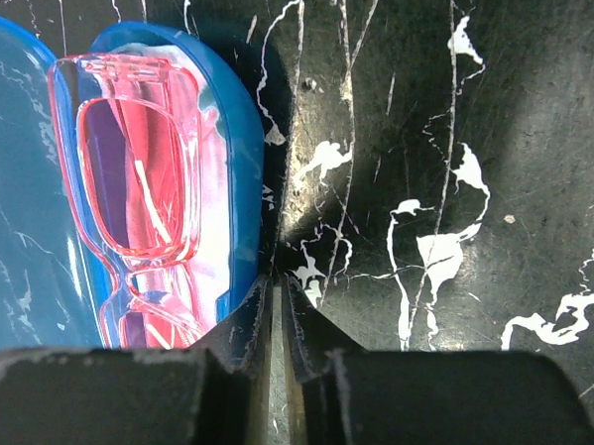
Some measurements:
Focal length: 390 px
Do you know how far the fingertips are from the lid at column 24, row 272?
Approx. 153 mm
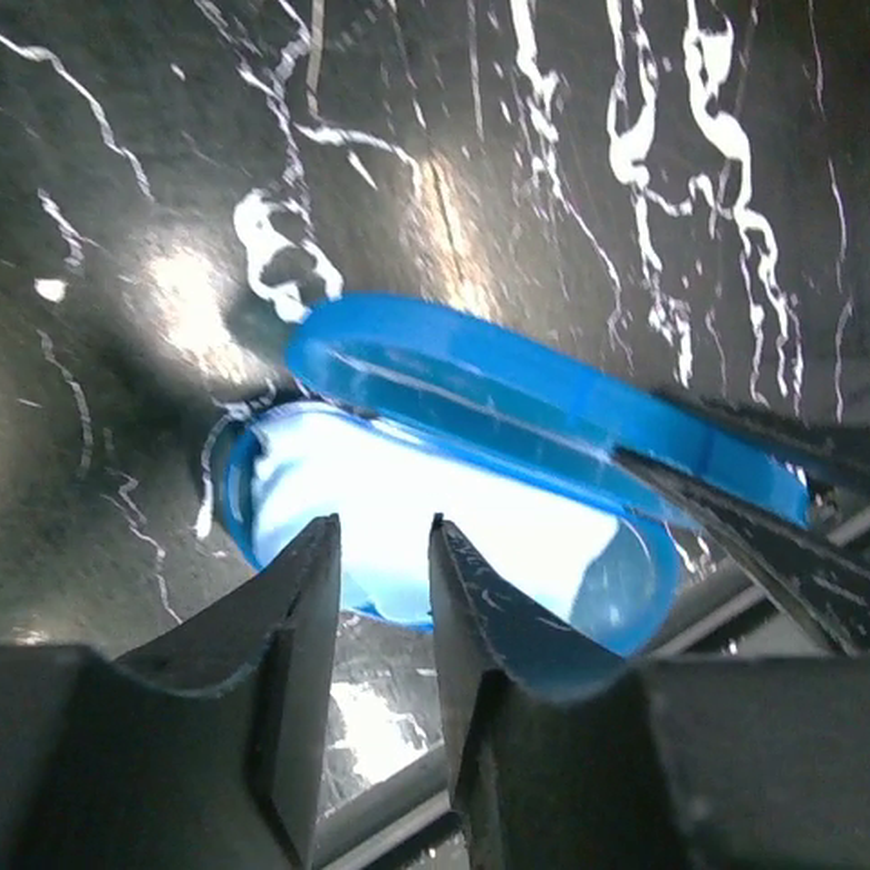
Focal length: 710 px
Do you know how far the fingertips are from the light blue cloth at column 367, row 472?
Approx. 68 mm
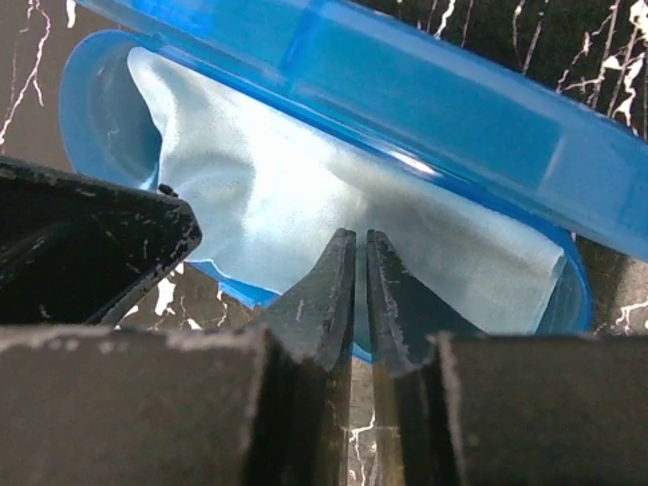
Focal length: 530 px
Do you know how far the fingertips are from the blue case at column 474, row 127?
Approx. 76 mm
